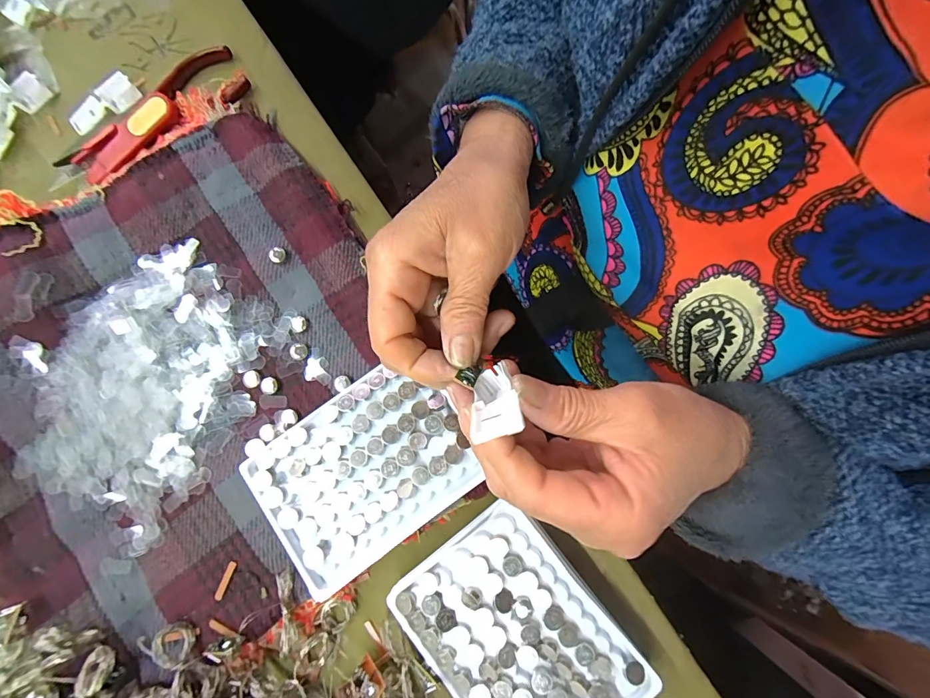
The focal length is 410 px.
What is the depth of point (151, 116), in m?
0.29
